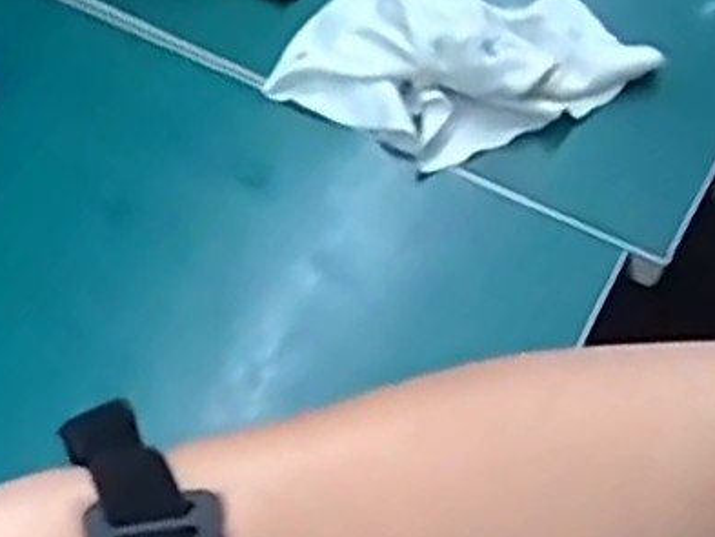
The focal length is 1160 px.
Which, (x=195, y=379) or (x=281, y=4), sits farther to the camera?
(x=281, y=4)

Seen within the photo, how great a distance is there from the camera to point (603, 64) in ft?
1.498

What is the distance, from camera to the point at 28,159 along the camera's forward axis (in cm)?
42.1

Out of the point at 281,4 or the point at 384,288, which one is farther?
the point at 281,4

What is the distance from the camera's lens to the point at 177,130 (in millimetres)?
435

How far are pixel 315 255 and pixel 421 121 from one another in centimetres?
6.8

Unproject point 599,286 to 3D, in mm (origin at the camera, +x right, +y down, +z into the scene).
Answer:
(86, 7, 427)

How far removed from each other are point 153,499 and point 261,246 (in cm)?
13.9

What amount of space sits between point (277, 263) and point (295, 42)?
0.097 meters

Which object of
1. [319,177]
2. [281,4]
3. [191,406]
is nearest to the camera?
[191,406]

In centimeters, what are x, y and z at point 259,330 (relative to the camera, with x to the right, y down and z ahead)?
(-3.4, 2.1, 39.8)

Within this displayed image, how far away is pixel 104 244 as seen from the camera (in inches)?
16.15

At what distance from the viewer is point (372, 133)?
0.440 meters

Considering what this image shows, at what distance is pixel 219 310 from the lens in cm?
40.1

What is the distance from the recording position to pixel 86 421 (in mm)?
323

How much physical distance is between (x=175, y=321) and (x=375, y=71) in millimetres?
123

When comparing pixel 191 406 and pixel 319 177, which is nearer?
pixel 191 406

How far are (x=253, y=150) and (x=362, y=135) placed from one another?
1.62 inches

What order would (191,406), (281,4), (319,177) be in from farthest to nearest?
(281,4) → (319,177) → (191,406)

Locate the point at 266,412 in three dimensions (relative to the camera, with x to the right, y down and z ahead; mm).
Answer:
(-31, 49, 391)

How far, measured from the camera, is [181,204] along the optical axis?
416 millimetres

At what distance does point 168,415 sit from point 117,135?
0.356 ft

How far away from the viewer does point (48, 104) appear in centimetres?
43.0
